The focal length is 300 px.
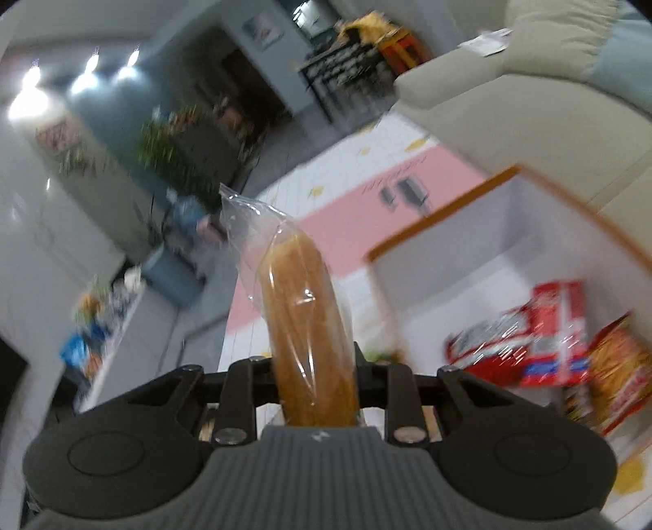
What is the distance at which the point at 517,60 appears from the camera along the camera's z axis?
0.581m

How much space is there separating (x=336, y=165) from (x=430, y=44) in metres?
1.984

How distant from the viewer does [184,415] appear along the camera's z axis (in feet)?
0.215

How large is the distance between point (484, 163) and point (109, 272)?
211.9 cm

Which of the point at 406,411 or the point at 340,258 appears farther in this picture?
the point at 340,258

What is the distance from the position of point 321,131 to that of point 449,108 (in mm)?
2384

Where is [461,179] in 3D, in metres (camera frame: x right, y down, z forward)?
(0.248, -0.169, 0.483)

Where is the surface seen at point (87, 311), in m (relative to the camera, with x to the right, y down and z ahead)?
(-1.406, 0.218, 1.413)

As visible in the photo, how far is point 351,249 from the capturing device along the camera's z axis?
52.8 cm

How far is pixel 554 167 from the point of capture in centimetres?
35.9

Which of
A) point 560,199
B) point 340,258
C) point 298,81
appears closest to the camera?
point 560,199

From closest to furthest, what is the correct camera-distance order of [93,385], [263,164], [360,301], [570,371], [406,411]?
[406,411], [570,371], [360,301], [93,385], [263,164]

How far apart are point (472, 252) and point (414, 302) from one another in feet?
0.312

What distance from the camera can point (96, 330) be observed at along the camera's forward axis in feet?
4.687

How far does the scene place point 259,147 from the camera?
4079mm

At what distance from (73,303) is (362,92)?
363.1cm

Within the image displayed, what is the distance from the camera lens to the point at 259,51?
3.621 metres

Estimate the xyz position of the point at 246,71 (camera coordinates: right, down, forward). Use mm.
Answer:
(-1265, -3412, 4157)

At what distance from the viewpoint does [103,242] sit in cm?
171.0

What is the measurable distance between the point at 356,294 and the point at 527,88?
0.709 meters

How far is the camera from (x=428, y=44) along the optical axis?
1.849 metres

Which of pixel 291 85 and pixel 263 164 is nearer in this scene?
pixel 263 164

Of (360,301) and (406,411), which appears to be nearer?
(406,411)
